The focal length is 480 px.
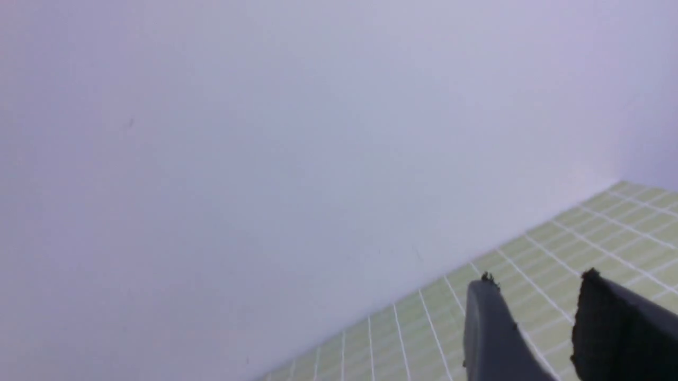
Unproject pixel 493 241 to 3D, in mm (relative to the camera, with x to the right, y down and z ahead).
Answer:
(213, 62, 709)

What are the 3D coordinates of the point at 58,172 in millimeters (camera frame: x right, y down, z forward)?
(-344, -31, 571)

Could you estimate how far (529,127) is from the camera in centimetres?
65.8

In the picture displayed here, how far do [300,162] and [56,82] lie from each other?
0.29 m

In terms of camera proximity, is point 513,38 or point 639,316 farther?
point 513,38

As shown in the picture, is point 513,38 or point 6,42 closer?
point 6,42

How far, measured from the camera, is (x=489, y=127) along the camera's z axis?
2.125ft

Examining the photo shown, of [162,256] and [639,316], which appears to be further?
[162,256]

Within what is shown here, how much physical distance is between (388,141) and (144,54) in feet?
1.01

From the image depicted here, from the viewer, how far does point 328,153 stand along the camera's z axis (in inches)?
24.44

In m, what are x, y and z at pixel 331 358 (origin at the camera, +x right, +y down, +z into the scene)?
(-0.025, 0.228, 0.687)

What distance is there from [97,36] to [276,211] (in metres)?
0.28

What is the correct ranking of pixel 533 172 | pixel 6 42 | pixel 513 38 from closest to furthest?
pixel 6 42 → pixel 513 38 → pixel 533 172

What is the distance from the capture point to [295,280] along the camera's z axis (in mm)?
673

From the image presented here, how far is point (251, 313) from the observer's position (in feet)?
2.22

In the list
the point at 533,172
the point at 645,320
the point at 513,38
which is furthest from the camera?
the point at 533,172

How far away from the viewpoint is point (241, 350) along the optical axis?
0.69 metres

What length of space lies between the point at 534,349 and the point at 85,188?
1.764 ft

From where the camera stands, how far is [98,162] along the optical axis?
0.57m

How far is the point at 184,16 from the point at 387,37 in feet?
0.77

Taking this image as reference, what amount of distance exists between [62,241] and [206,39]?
0.31 meters

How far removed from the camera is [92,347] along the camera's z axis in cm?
65.2

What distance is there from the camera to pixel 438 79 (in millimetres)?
612
